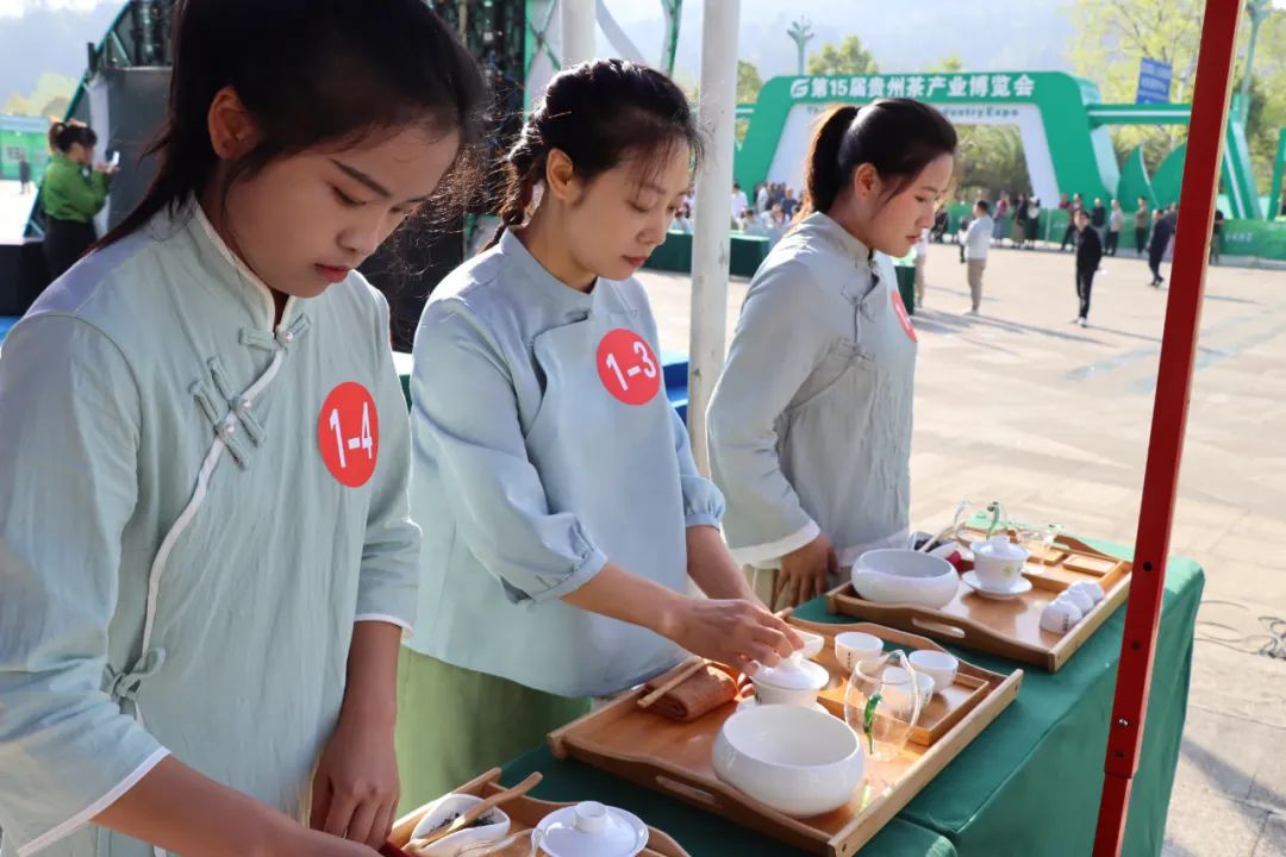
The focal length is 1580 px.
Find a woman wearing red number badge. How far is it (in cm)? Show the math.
Position in the image: (562, 450)
Edge pixels: (531, 743), (604, 64)
Size in pixels = sqrt((604 - 531)^2 + (743 - 64)^2) = 683 px
True size: about 89.2 cm
Depth = focal length * true size / size in pixels = 1580 * 89.2 / 683 = 206.3 cm
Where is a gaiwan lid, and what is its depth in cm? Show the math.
Position in the image: (793, 675)
Edge pixels: (754, 675), (830, 675)
Size in pixels = 830 - 754 = 76 px
True size: about 9.4 cm
Depth = focal length * true size / size in pixels = 1580 * 9.4 / 76 = 195.4 cm
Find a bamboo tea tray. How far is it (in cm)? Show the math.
Position in the image: (1010, 614)
Edge pixels: (832, 612), (1128, 592)
Size in pixels = sqrt((1128 - 832)^2 + (612 - 592)^2) = 297 px
True size: about 43.9 cm
Depth = focal length * true size / size in pixels = 1580 * 43.9 / 297 = 233.5 cm
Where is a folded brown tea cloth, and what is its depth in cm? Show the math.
Position in the image: (695, 694)
Edge pixels: (651, 710), (735, 681)
Size in pixels = sqrt((735 - 651)^2 + (710 - 681)^2) = 89 px
True size: about 11.0 cm
Depth = focal length * true size / size in pixels = 1580 * 11.0 / 89 = 195.3 cm
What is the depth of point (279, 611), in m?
1.57
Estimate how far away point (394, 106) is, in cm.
145.8
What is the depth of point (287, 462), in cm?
155.1
